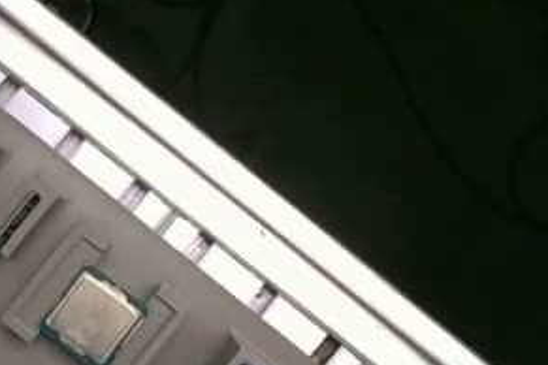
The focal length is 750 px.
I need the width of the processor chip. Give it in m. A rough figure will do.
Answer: 0.03 m
